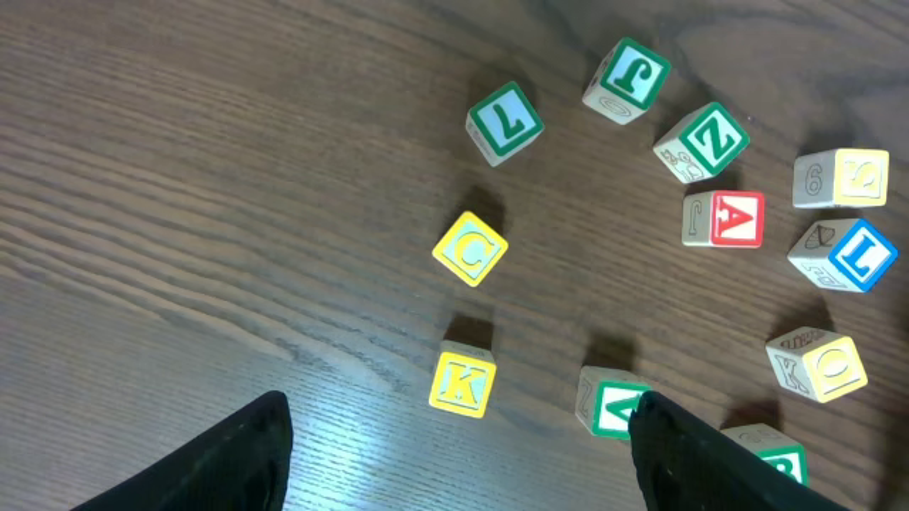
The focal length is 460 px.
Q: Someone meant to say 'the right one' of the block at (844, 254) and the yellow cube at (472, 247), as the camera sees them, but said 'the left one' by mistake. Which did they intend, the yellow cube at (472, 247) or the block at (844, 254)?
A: the block
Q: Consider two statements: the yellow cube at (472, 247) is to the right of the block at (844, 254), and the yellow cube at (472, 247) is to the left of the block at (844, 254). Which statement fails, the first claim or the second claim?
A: the first claim
